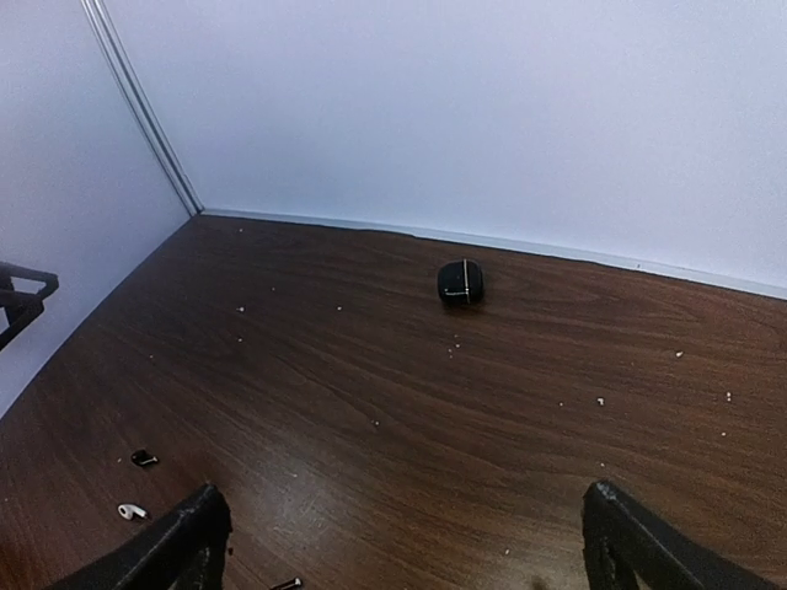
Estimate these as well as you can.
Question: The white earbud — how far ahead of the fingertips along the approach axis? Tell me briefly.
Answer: Close to 13 cm.

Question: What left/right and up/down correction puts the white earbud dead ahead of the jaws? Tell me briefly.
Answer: Move the gripper 26 cm left and 23 cm down.

